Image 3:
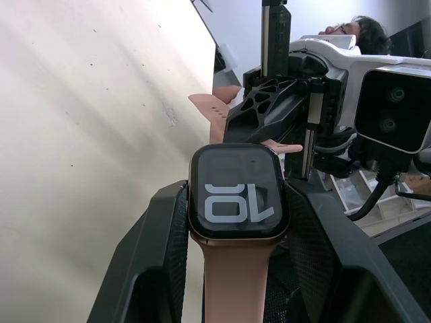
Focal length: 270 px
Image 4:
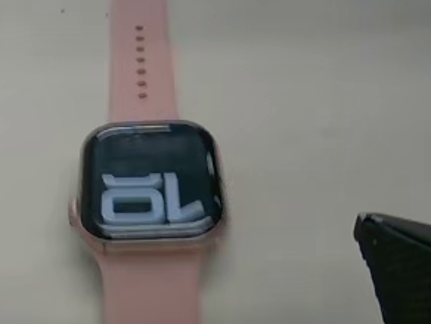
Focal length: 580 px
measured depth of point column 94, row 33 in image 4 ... 8.9 inches
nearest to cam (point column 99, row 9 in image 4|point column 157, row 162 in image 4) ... Point column 157, row 162 in image 4
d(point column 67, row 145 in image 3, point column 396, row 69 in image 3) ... 6.9 inches
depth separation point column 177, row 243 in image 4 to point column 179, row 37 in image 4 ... 3.3 inches
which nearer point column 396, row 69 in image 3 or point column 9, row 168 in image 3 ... Point column 9, row 168 in image 3
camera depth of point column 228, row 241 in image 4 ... 5.6 inches
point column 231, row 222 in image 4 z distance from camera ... 5.7 inches
